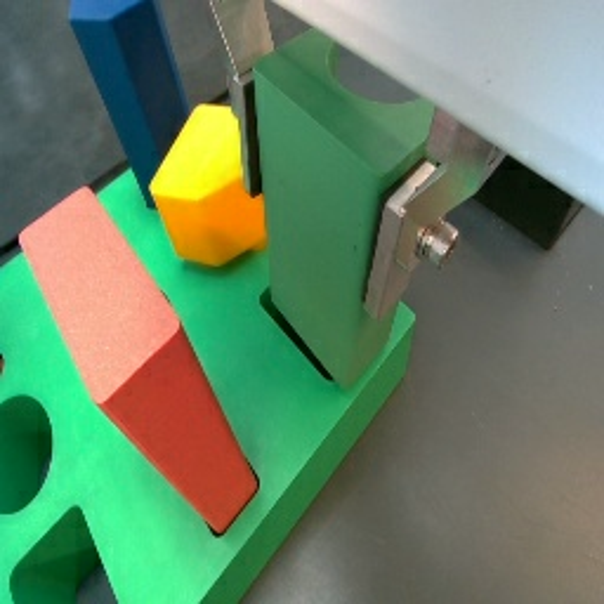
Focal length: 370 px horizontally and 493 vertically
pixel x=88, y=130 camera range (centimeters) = 36.3
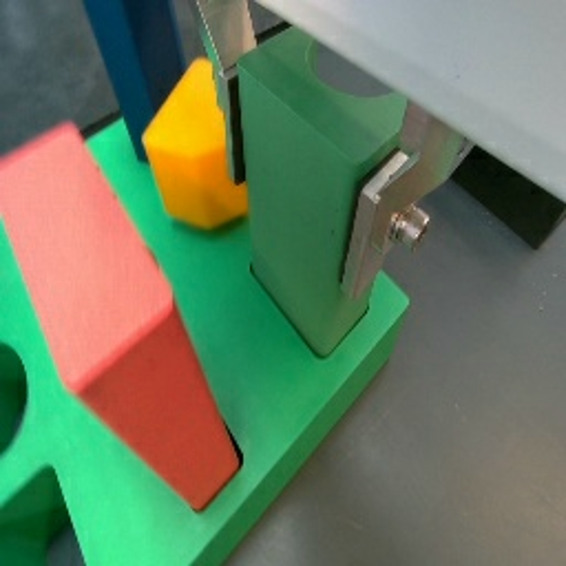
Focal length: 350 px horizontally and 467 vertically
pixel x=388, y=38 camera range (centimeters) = 6.9
